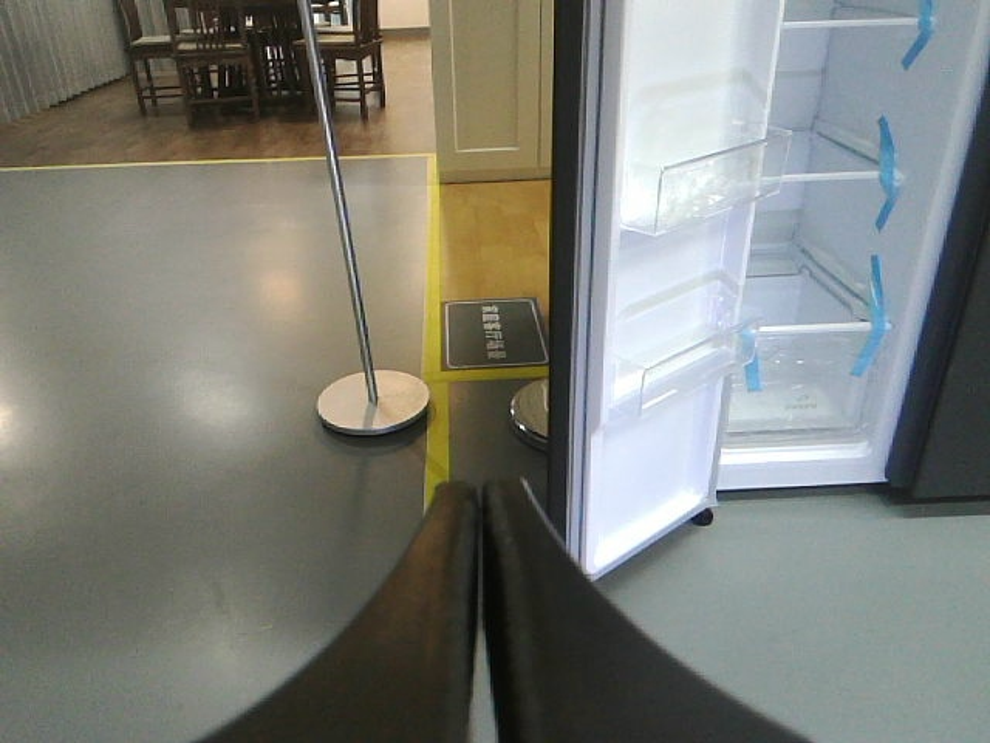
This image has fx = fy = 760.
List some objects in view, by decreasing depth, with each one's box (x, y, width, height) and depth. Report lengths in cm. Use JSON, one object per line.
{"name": "black floor sign", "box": [442, 297, 106, 71], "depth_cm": 221.2}
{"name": "silver metal stand", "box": [297, 0, 131, 435], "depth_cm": 183.5}
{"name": "open white refrigerator", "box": [549, 0, 441, 576], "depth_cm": 106.7}

